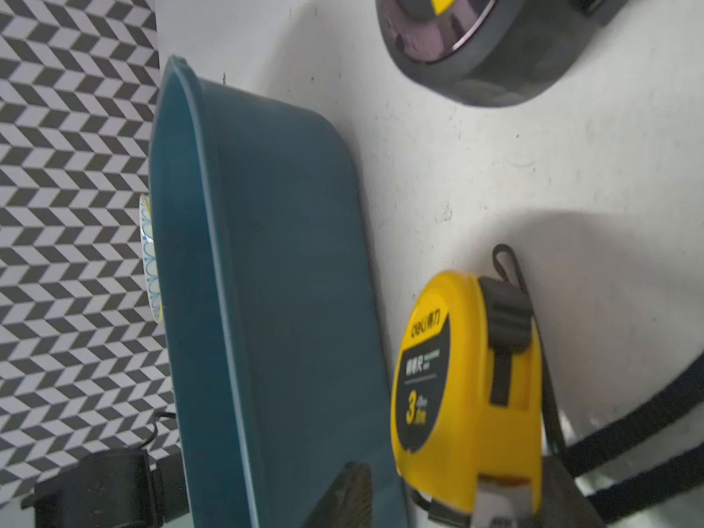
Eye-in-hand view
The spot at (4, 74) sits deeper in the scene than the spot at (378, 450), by sixteen inches.
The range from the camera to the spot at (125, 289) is twenty-six inches.
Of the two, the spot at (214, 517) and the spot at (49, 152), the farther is the spot at (49, 152).
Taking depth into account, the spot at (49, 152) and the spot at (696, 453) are twenty-eight inches apart.
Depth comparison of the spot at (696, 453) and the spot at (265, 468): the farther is the spot at (265, 468).
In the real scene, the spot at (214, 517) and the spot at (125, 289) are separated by twenty inches, point to point.
